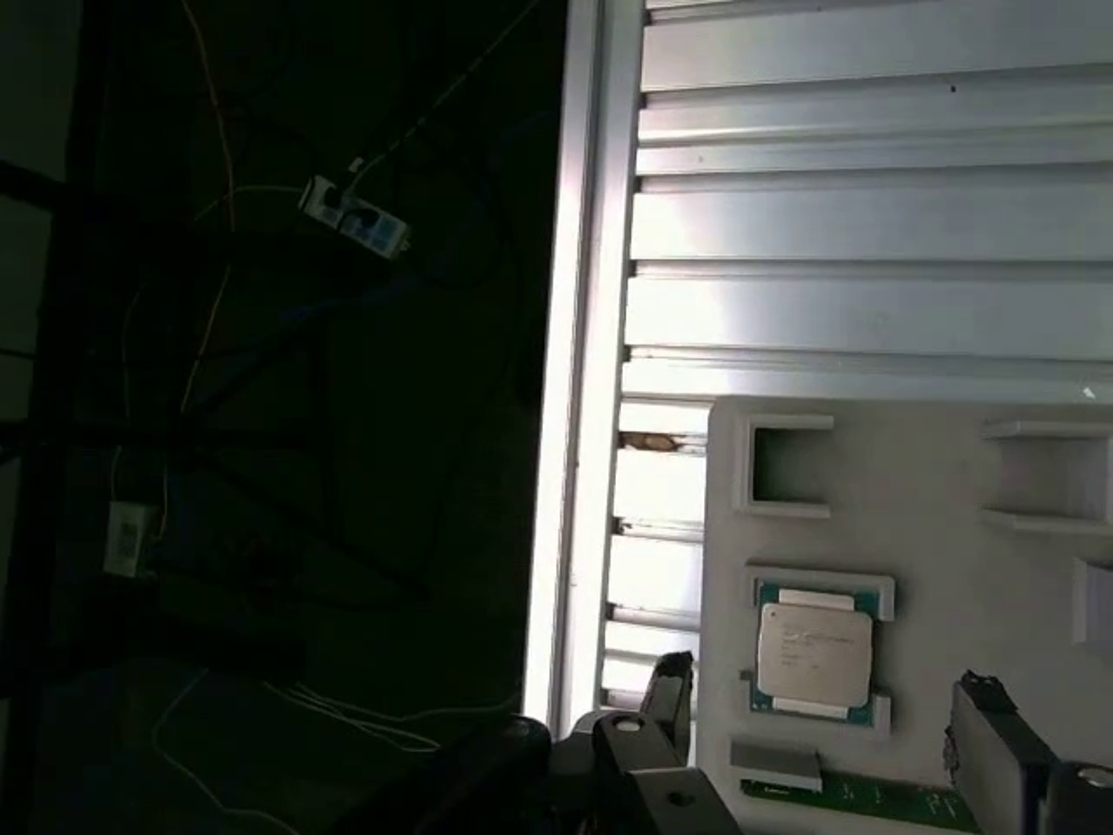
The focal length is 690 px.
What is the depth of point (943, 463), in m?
0.27
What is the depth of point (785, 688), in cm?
27.7
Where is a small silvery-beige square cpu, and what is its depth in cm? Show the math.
Location: (813, 651)
Edges: (759, 650), (869, 661)
Apparent span = sqrt((869 - 759)^2 + (661 - 650)^2) = 111 px
Real span: about 4.2 cm
Depth = focal length * real span / apparent span = 690 * 4.2 / 111 = 26.1 cm
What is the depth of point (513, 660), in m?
1.08
